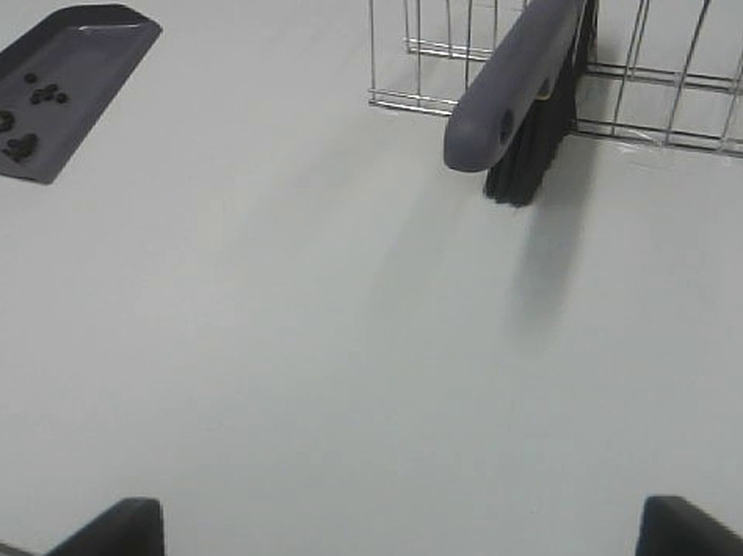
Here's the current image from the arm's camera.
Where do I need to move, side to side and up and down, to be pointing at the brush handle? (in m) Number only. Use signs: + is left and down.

(-0.065, -0.063)

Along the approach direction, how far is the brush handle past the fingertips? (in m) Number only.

0.296

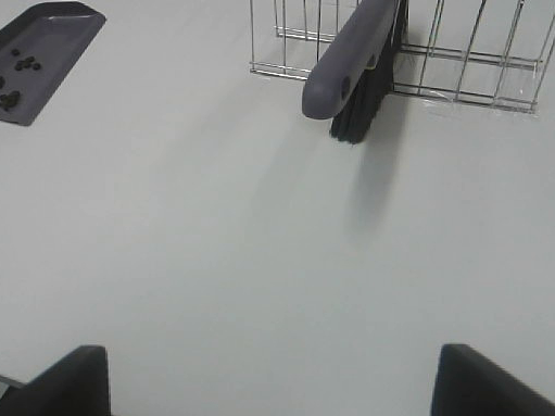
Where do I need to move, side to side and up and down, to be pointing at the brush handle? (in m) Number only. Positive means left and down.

(-0.065, -0.063)

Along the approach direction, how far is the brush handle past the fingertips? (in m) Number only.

0.297

